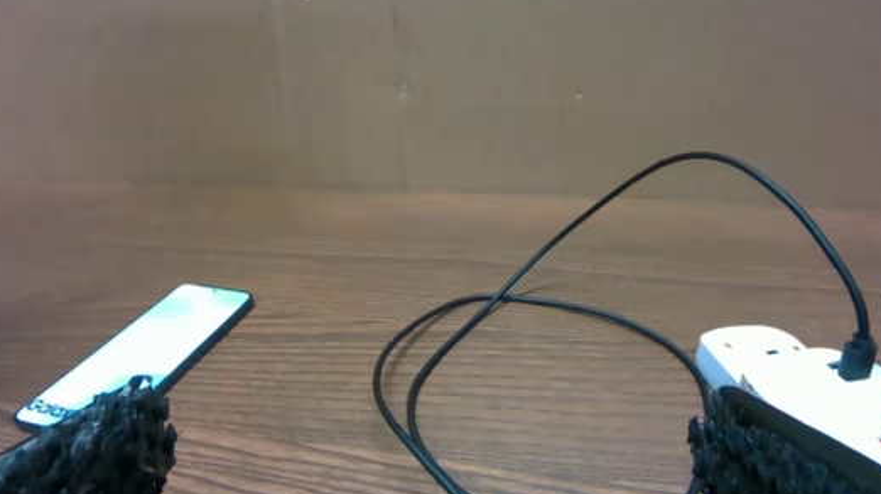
- How far in front of the end effector tip, along its axis, is the black plug seen at column 858, row 356?
- ~14 cm
- How far in front of the end effector tip, along its axis, is the phone seen at column 161, row 346?
- ~25 cm
- How far left or right should I steer the arm to line up with the black plug seen at column 858, row 356?
- right: 20 cm
- What lateral correction lines the TCP up with the phone seen at column 161, row 346?
- left: 21 cm
